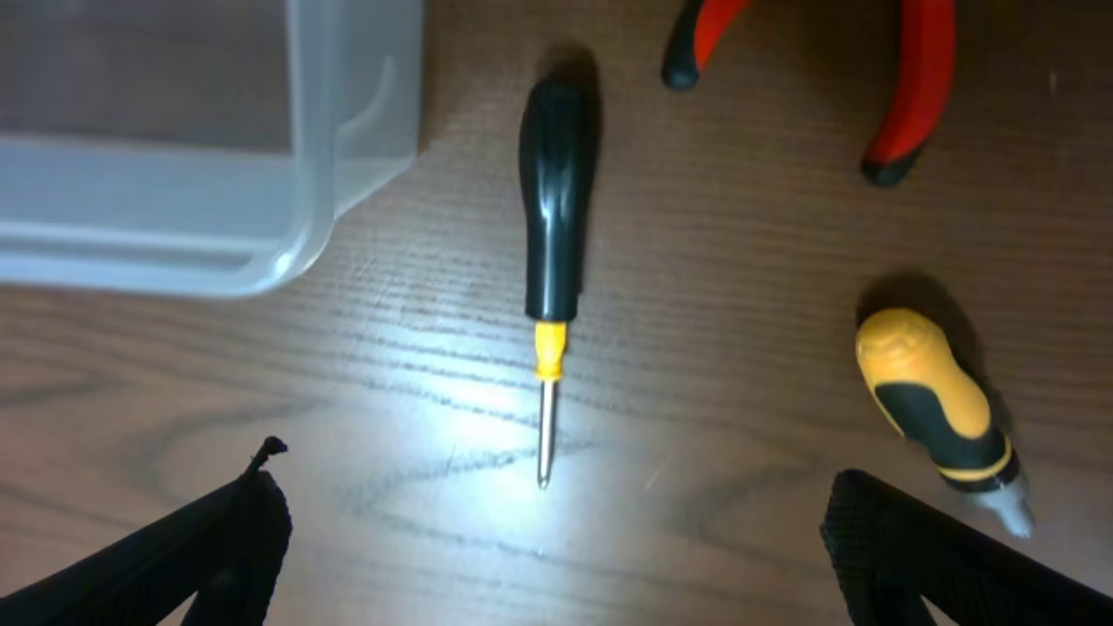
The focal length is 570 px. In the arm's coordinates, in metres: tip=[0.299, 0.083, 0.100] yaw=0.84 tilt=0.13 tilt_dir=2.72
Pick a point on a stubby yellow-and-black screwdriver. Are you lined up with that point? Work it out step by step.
Stubby yellow-and-black screwdriver: at (929, 397)
Going straight down, the gripper lands at: (564, 326)
Gap right in the image ≈ 0.115 m
Gap up in the image ≈ -0.015 m
Image right, in the arm's axes = (cos(yaw), sin(yaw)) = (cos(0.84), sin(0.84)) = (0.667, 0.745)
Image up, in the arm's axes = (-sin(yaw), cos(yaw)) = (-0.745, 0.667)
Move = gap right × image right + gap up × image up = 0.115 × (0.667, 0.745) + (-0.015) × (-0.745, 0.667) = (0.088, 0.076) m
New position = tip + move = (0.299, 0.083) + (0.088, 0.076) = (0.387, 0.159) m
Length of the move = √(0.088² + 0.076²) = 0.116 m
Lined up (within 0.02 m)? 0.116 ≥ 0.02, so no
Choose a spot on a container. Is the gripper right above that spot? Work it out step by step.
Container: at (211, 119)
Going straight down, the gripper lands at: (564, 326)
Gap right in the image ≈ -0.120 m
Gap up in the image ≈ 0.066 m
Image right, in the arm's axes = (cos(yaw), sin(yaw)) = (cos(0.84), sin(0.84)) = (0.667, 0.745)
Image up, in the arm's axes = (-sin(yaw), cos(yaw)) = (-0.745, 0.667)
Move = gap right × image right + gap up × image up = -0.120 × (0.667, 0.745) + 0.066 × (-0.745, 0.667) = (-0.129, -0.045) m
New position = tip + move = (0.299, 0.083) + (-0.129, -0.045) = (0.170, 0.038) m
Length of the move = √((-0.129)² + (-0.045)²) = 0.137 m
Lined up (within 0.02 m)? 0.137 ≥ 0.02, so no
